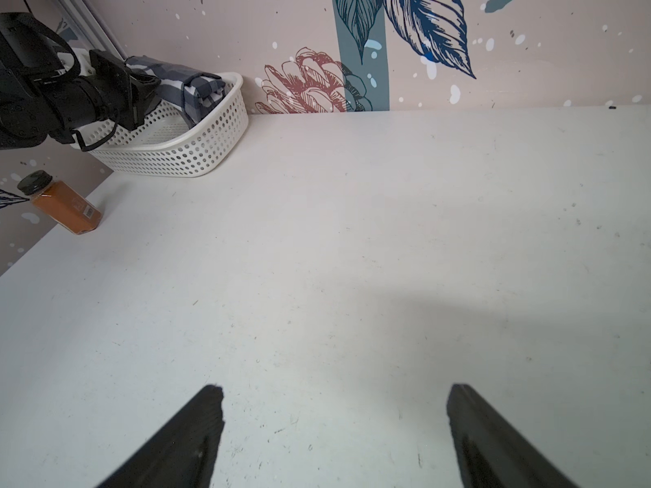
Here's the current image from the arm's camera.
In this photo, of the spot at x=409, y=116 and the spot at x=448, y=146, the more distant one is the spot at x=409, y=116.
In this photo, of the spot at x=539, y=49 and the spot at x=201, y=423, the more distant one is the spot at x=539, y=49.
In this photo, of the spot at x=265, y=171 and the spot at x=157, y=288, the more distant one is the spot at x=265, y=171.
